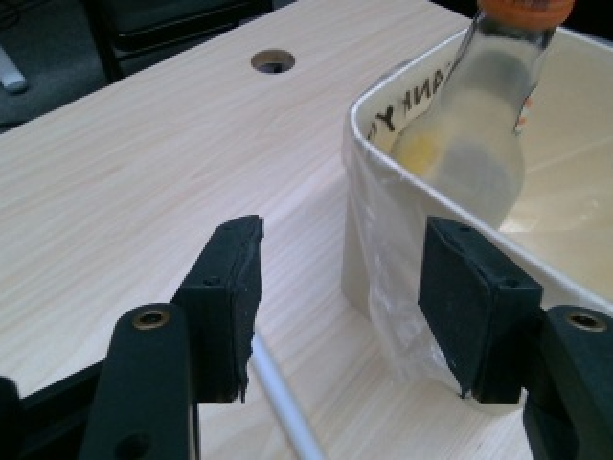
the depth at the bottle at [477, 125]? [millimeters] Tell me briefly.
The bottle at [477, 125] sits 163 millimeters from the camera.
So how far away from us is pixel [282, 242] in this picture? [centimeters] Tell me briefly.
In this image, the depth of pixel [282, 242] is roughly 31.9 centimeters.
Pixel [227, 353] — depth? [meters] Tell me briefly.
From where the picture was taken, pixel [227, 353] is about 0.078 meters away.
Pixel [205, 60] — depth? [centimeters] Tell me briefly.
From the lens, pixel [205, 60] is about 46.8 centimeters away.
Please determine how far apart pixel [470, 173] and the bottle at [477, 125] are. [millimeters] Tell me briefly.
The real-world distance between pixel [470, 173] and the bottle at [477, 125] is approximately 21 millimeters.
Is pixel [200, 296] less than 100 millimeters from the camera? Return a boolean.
True
